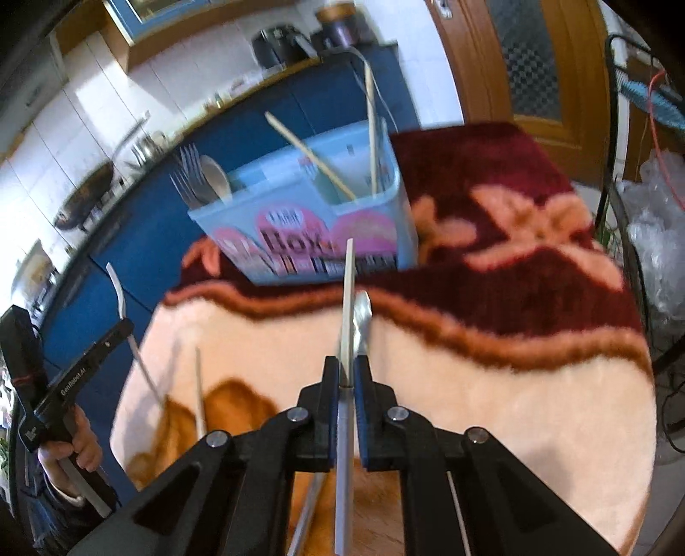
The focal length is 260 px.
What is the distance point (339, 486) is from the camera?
0.314 ft

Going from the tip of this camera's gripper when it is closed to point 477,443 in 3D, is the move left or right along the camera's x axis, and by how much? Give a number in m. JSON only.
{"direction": "right", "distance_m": 0.040}

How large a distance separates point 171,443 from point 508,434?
28.8 centimetres

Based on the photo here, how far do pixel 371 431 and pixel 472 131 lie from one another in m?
0.429

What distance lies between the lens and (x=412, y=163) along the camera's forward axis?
0.307 metres

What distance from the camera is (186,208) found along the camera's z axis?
0.649 metres

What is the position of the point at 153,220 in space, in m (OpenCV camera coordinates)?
(-0.547, -0.220, 0.589)

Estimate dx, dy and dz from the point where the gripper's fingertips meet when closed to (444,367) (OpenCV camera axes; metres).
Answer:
(0.061, 0.007, 0.021)

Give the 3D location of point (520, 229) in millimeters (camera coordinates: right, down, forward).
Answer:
(161, -61, 193)

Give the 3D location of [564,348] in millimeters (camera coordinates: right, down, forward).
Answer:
(139, 32, 119)

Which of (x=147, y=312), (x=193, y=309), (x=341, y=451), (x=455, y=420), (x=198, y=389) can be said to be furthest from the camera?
(x=147, y=312)

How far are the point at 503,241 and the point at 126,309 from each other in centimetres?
89.5

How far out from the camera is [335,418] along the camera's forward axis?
0.263 feet

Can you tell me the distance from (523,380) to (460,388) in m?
0.040

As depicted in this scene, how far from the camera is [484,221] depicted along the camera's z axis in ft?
0.695

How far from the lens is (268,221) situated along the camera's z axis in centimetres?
19.4

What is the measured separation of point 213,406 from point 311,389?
16.3cm

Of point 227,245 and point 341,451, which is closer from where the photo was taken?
point 341,451

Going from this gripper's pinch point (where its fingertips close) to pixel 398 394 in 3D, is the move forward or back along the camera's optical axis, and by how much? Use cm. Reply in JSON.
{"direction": "forward", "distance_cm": 2.3}

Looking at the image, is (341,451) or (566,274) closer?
(341,451)

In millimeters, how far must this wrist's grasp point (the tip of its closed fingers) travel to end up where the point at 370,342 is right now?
55

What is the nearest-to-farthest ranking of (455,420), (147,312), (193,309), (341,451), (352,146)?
(341,451)
(455,420)
(352,146)
(193,309)
(147,312)

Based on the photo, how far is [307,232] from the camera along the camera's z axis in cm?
19.7

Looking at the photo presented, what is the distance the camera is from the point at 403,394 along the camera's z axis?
0.497ft

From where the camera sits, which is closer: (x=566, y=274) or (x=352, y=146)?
(x=566, y=274)

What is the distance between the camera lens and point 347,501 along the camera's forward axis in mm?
92

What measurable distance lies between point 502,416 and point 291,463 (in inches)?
4.70
